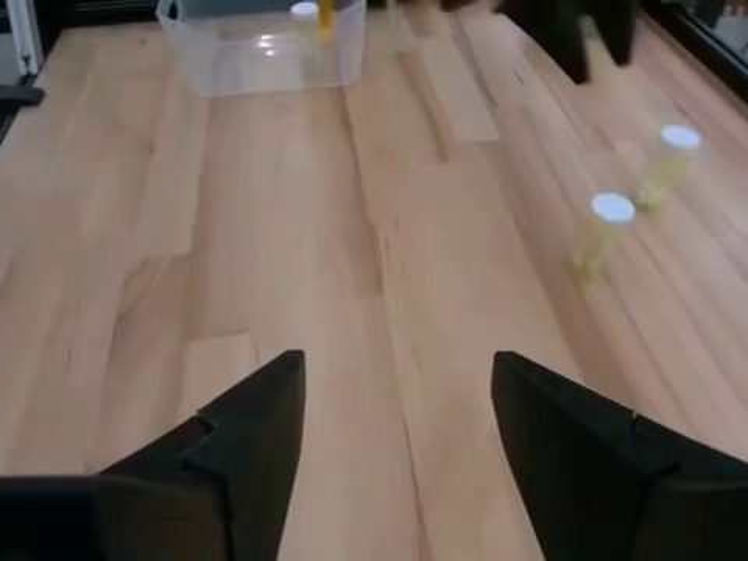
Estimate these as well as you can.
Query: To separate the bottle @ (664, 172) from the gripper, is it good advice to move the bottle @ (664, 172) toward the camera image's right?
[A] yes
[B] no
Result: [A] yes
Query: Would at least one of these be false in the camera view: 'the bottle @ (664, 172) is right of the gripper', 'the gripper is left of the bottle @ (664, 172)'?
[A] yes
[B] no
Result: [B] no
